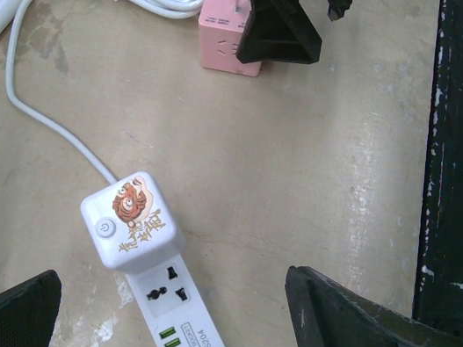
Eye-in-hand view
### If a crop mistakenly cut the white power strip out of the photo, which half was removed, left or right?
left

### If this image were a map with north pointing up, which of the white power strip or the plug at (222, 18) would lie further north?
the plug

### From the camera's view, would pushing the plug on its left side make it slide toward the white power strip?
no

